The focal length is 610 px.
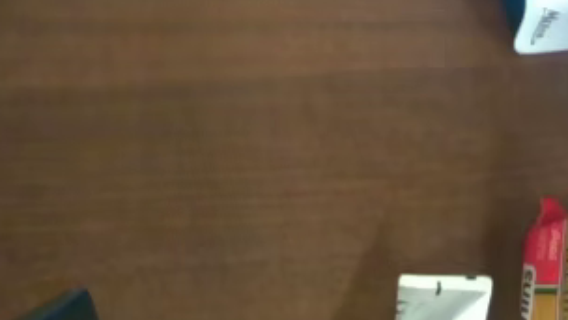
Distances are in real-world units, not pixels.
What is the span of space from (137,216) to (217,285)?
0.069 metres

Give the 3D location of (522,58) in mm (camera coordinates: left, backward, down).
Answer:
(-186, -449, -79)

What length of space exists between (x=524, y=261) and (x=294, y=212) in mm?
159

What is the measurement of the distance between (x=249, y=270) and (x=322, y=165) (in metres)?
0.084

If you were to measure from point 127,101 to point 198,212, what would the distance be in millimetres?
94

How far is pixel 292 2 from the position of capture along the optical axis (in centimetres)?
46.9

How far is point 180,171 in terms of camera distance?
0.426 metres

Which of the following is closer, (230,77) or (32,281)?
(32,281)

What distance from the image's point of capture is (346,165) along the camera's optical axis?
1.393 feet

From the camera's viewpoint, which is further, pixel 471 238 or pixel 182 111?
pixel 182 111

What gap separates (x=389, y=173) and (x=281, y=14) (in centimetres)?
14.9

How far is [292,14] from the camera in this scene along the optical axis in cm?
46.5

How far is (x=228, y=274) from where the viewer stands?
0.403 m

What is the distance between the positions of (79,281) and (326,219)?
15.3 centimetres

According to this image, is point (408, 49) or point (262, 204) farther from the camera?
point (408, 49)

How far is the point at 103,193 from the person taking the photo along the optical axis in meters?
0.422

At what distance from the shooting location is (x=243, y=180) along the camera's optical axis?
423 millimetres

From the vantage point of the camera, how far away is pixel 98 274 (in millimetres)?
406

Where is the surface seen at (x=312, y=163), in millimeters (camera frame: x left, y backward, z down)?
(-21, -425, 2)

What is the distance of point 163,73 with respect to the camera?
45.1cm

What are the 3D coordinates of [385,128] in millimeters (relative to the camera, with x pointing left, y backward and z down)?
(-73, -433, -23)
